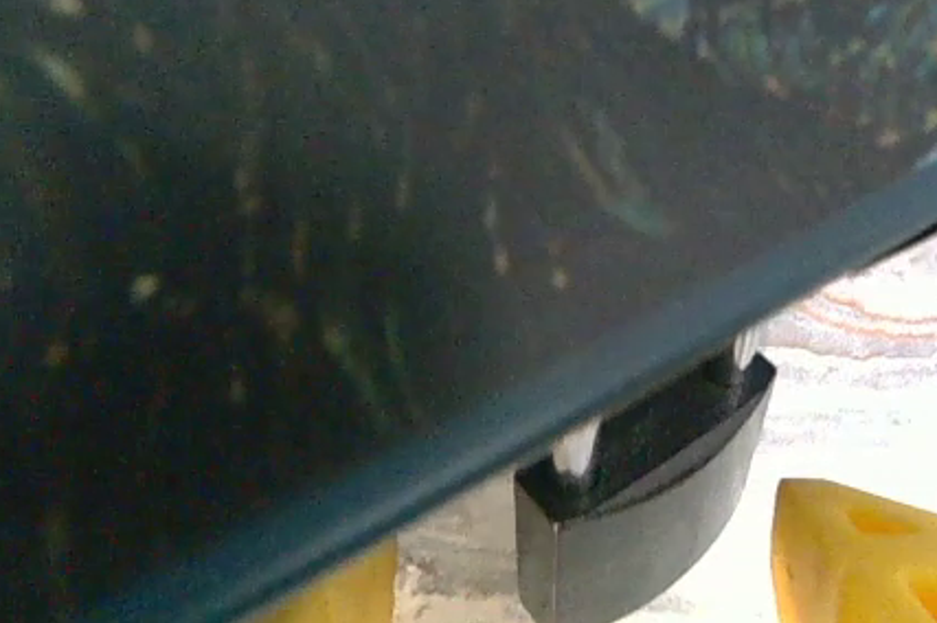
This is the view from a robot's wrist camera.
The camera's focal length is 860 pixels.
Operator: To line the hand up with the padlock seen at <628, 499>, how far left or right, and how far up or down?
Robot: Move 0.2 inches to the right and 0.4 inches up.
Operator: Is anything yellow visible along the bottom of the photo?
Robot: Yes, there are yellow parts at the bottom.
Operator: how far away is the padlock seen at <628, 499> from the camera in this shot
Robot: About 3.3 inches.
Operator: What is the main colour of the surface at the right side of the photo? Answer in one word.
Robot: White
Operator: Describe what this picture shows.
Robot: A large dark, glossy object with a bluish edge fills the upper left, partly hiding what looks like a padlock with a grey and black body, with yellow gripper-like parts near the bottom and a pale surface behind.
